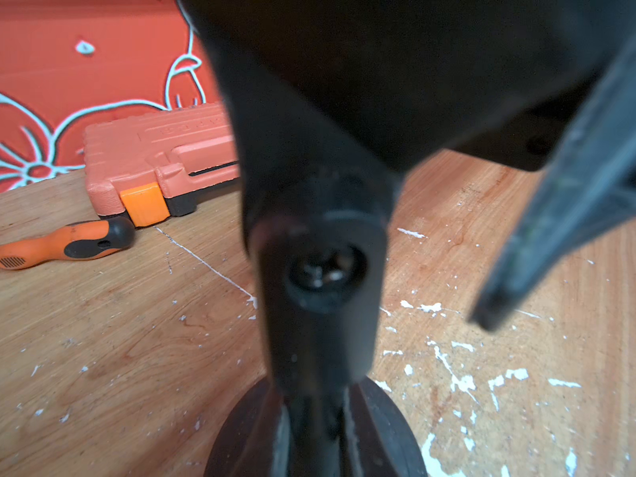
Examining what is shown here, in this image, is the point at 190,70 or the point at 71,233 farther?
the point at 190,70

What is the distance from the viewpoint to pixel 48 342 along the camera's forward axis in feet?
0.646

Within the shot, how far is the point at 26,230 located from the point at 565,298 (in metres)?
0.536

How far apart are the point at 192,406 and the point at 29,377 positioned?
11.6 centimetres

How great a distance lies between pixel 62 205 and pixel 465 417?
17.73 inches

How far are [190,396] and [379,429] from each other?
15.2 centimetres

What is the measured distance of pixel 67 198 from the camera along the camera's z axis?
1.082ft

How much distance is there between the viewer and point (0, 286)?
232mm

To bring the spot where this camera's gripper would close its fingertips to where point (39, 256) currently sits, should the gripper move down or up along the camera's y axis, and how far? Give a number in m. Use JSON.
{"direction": "up", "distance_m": 0.032}

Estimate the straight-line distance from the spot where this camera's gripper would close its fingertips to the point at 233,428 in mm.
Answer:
35

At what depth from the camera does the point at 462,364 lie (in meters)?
0.192

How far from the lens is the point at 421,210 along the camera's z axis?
1.066 ft

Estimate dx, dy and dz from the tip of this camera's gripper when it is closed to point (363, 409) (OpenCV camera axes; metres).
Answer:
(0.013, -0.007, -0.027)

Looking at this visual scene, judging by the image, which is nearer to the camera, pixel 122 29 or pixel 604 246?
pixel 604 246

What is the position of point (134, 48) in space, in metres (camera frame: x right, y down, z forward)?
(-0.282, -0.274, 0.400)

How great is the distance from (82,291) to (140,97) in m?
0.343

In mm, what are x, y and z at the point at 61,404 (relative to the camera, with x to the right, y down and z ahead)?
(-160, 97, 168)

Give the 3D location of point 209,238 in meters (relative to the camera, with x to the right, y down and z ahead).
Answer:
(-0.114, -0.001, 0.280)

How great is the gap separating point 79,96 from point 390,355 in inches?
20.27

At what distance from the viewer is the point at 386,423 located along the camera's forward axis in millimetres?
71

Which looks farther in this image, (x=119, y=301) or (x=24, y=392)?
(x=119, y=301)

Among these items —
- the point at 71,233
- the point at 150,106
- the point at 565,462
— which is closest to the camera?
the point at 565,462

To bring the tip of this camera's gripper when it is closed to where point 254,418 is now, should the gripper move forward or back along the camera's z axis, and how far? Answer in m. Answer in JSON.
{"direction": "back", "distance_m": 0.024}

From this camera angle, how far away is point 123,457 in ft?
0.492

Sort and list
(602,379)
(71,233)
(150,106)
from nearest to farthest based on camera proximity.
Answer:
1. (602,379)
2. (71,233)
3. (150,106)

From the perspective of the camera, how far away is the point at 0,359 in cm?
18.7

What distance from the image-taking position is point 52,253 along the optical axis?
0.791ft
